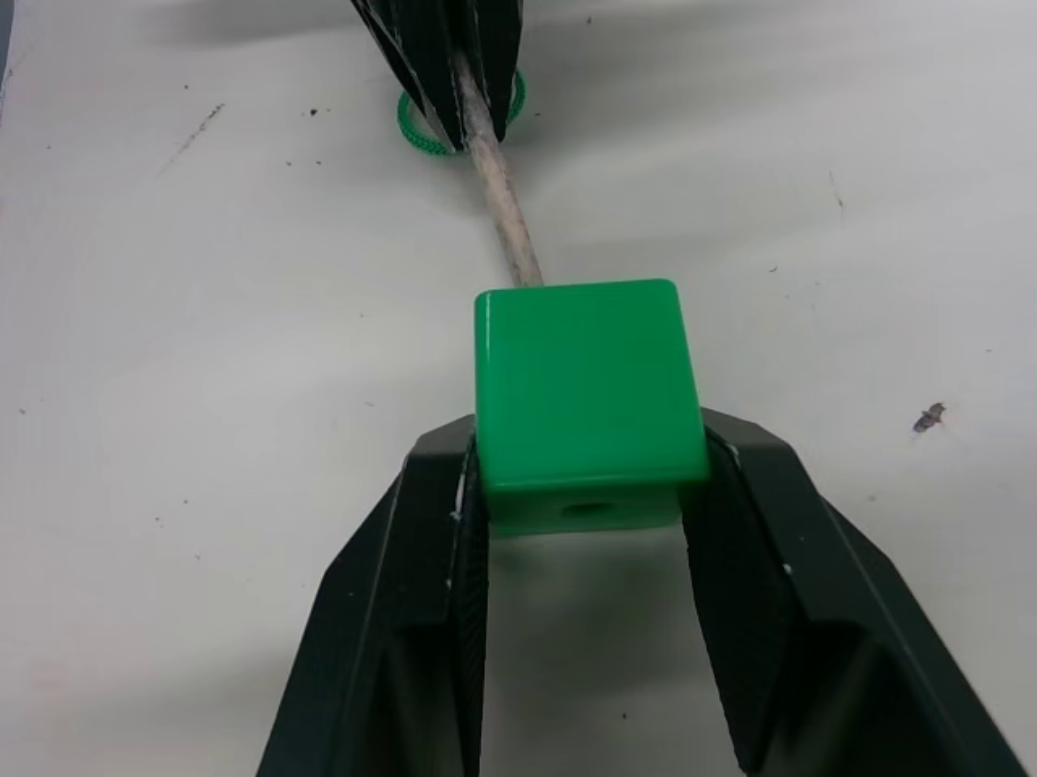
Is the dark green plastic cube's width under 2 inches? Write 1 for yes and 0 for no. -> 1
